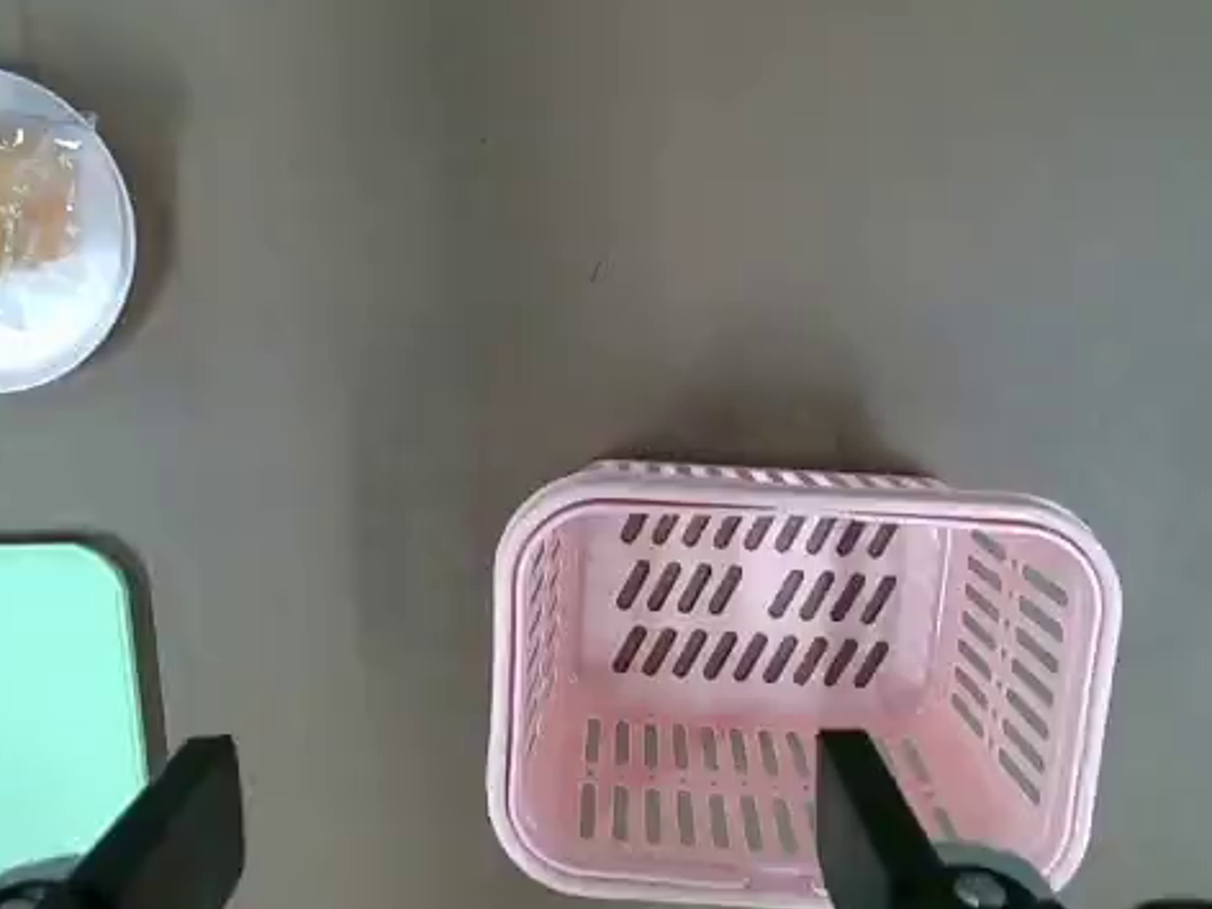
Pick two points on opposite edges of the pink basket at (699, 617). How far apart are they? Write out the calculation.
True span ~ 27.6 cm
Edges: (493, 673), (1105, 707)
Span in pixels = sqrt((1105 - 493)**2 + (707 - 673)**2) = 613 px
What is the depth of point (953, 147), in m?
0.549
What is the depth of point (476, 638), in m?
0.606
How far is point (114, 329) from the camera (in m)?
0.588
